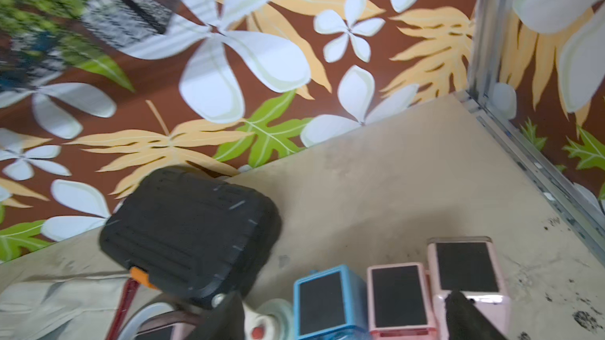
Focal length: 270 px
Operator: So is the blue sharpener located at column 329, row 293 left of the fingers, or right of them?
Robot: left
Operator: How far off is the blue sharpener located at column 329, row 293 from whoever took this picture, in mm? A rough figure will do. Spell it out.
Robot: two hundred thirty-five millimetres
